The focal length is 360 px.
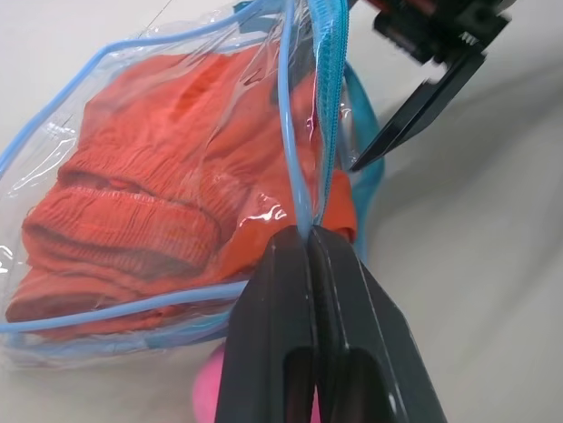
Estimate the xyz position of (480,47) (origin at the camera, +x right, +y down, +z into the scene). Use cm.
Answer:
(9.2, -7.6, 16.5)

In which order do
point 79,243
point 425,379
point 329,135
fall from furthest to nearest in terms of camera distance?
1. point 79,243
2. point 329,135
3. point 425,379

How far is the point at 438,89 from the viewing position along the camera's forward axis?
0.559 feet

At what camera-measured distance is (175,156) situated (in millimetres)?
154

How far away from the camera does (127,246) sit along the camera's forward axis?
0.14 m

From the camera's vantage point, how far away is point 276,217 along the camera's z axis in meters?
0.11

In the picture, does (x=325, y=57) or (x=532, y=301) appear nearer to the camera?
(x=325, y=57)

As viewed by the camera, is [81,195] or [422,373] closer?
[422,373]

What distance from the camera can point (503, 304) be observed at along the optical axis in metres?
0.18

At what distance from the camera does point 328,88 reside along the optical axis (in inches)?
4.18

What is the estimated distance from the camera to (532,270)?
184 millimetres

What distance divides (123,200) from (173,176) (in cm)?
2.4

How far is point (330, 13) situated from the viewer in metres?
0.11

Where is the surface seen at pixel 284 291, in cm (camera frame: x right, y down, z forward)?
(0.1, 1.4, 6.4)

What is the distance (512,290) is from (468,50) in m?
0.12

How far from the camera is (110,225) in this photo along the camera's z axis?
14.5cm

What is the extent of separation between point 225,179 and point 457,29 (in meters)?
0.13

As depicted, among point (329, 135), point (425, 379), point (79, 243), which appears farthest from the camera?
point (79, 243)

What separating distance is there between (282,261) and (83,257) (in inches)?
4.49

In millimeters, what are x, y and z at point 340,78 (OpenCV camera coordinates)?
(17, -40, 107)

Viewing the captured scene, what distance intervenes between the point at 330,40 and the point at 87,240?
120 mm

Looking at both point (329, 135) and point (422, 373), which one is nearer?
point (422, 373)
